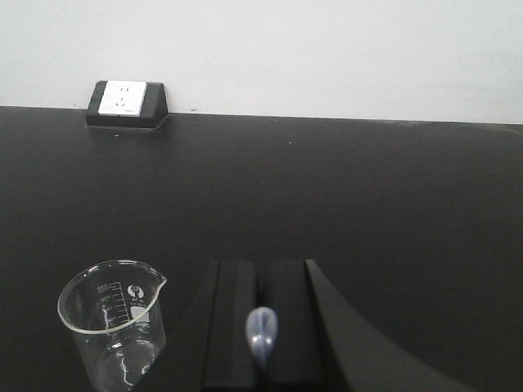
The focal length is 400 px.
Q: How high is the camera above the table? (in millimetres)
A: 332mm
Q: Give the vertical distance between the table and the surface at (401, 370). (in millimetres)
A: 270mm
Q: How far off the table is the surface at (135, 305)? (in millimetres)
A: 42mm
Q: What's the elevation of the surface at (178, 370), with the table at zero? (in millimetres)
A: 265mm
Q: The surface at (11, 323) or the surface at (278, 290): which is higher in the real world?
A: the surface at (278, 290)
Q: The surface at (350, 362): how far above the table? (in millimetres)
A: 269mm
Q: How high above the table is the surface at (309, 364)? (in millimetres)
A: 259mm
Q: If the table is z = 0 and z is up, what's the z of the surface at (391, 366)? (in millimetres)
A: 269mm
